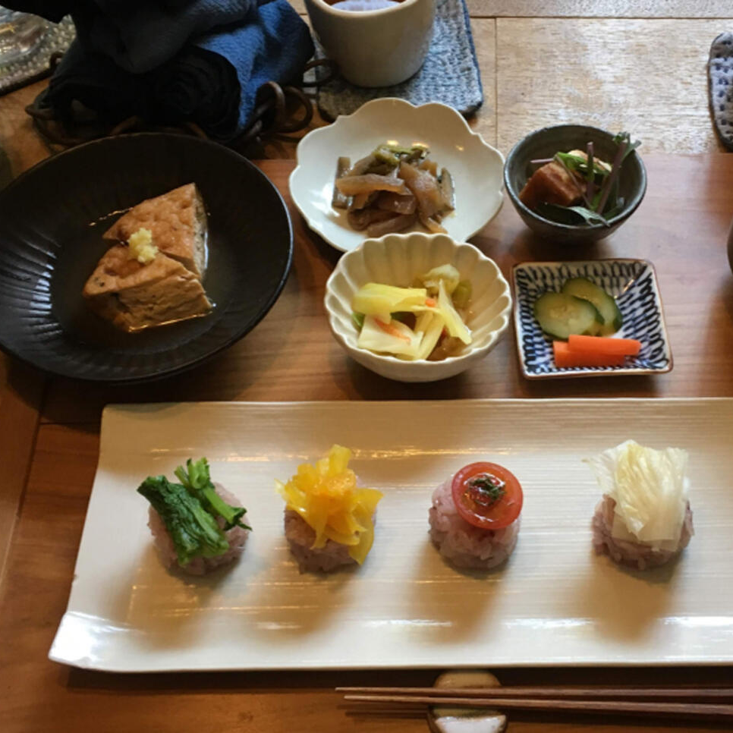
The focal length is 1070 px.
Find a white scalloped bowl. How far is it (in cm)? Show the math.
Position in the image: (404, 132)
Edges: (292, 171), (503, 162)
Size in pixels = sqrt((503 - 292)^2 + (171 - 162)^2) = 211 px
Real size ≈ 10.1 cm
Depth = focal length * real size / size in pixels = 1070 * 10.1 / 211 = 51.2 cm
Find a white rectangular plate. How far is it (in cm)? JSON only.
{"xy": [549, 555], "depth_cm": 40.4}
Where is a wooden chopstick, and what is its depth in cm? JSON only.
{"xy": [725, 695], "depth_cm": 37.3}
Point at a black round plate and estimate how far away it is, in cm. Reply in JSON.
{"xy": [70, 246], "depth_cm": 47.8}
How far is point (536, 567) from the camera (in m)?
0.401
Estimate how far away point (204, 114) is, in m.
0.515
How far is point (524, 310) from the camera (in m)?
0.469
